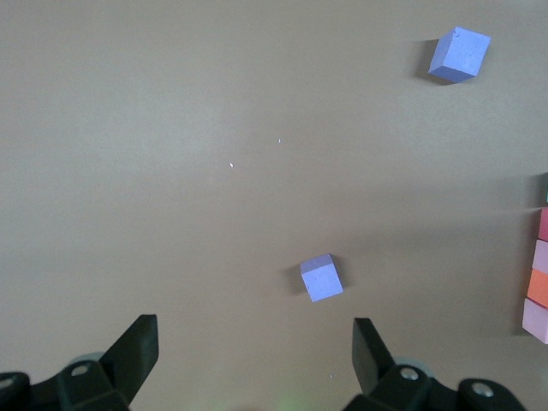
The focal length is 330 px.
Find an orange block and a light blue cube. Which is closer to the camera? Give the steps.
Orange block: pixel (535, 286), depth ≈ 63.8 cm
Light blue cube: pixel (461, 49), depth ≈ 53.2 cm
Depths: 53.2 < 63.8
Closer to the camera: light blue cube
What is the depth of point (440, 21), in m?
0.579
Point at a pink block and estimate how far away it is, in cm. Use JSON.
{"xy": [535, 314], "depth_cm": 63.7}
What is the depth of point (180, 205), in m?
0.637
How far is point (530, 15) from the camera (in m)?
0.576
